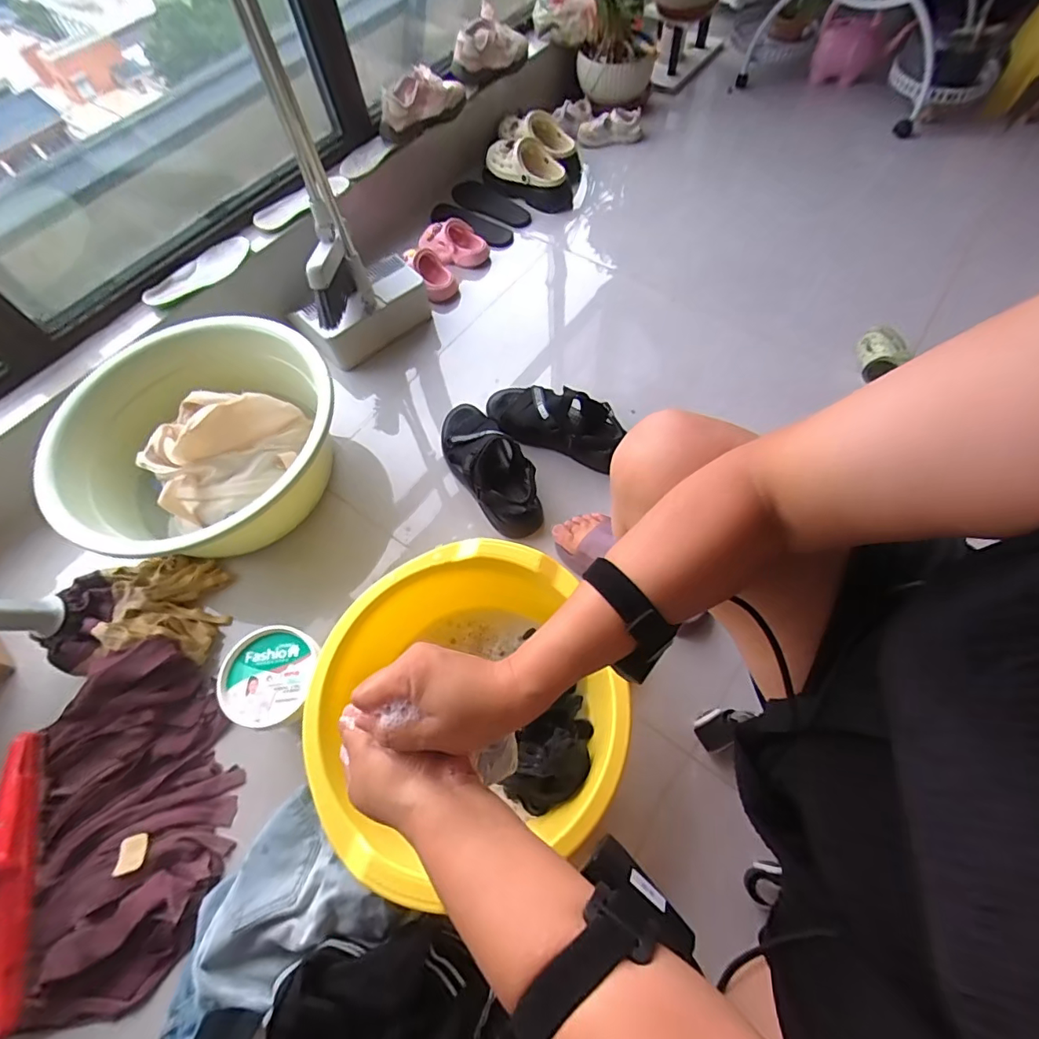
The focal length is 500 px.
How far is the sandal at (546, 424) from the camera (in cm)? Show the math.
Edges: (491, 396), (619, 443)
Physical size ≈ 25.7 cm
Size in pixels = √((619 - 491)² + (443 - 396)²) = 136 px
Depth = focal length · physical size / size in pixels = 500 · 25.7 / 136 = 94.5 cm
